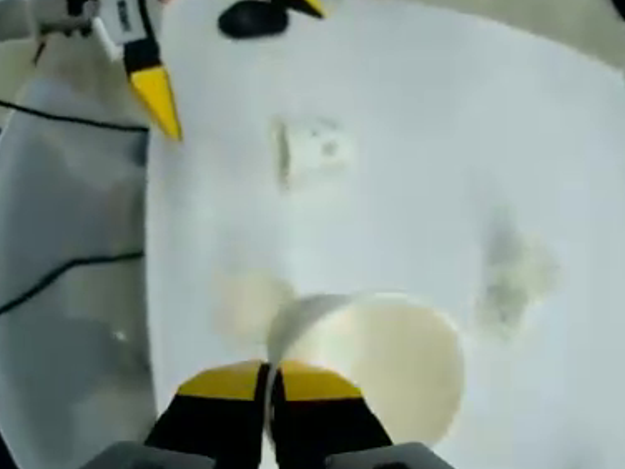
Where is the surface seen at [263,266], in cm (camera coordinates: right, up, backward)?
(-5.4, -3.7, -39.3)

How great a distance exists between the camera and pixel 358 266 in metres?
0.41

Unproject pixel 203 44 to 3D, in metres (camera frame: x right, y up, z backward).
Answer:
(-0.144, 0.262, -0.417)

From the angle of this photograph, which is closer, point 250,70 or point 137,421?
point 137,421

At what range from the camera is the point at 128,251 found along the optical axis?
0.39 meters

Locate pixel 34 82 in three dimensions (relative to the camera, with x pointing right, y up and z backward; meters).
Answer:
(-0.257, 0.140, -0.230)

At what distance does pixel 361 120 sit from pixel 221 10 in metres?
0.26

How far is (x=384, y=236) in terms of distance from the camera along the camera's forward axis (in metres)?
0.43

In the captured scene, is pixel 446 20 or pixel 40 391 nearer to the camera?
pixel 40 391

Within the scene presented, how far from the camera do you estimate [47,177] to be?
0.27 m

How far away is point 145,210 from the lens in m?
0.41

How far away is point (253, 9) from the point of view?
40.7 centimetres

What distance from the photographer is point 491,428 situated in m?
0.42

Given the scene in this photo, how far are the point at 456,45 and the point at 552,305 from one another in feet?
1.49

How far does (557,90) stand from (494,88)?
0.21 m

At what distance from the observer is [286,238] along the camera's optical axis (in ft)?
1.32

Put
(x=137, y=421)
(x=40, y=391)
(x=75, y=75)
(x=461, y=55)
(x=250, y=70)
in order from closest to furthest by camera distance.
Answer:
(x=40, y=391)
(x=137, y=421)
(x=250, y=70)
(x=461, y=55)
(x=75, y=75)

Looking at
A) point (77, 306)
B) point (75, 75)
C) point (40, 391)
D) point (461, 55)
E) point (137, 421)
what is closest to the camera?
point (40, 391)

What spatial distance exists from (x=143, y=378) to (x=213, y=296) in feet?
0.48

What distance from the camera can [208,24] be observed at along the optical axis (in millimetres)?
423

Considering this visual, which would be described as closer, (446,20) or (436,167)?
(436,167)

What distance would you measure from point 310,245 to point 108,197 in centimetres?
24.2

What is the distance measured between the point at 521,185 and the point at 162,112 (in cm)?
51.5
